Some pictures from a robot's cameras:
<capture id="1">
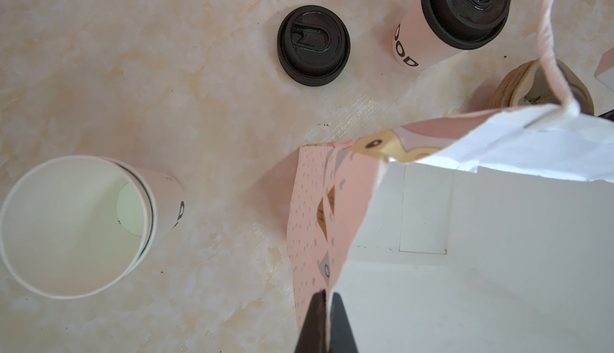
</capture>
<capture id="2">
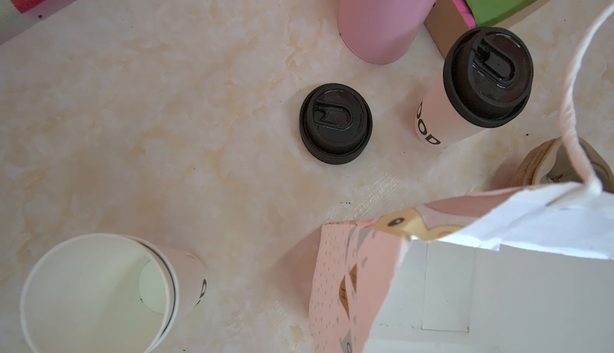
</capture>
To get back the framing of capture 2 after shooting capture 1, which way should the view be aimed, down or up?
up
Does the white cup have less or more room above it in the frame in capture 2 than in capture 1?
more
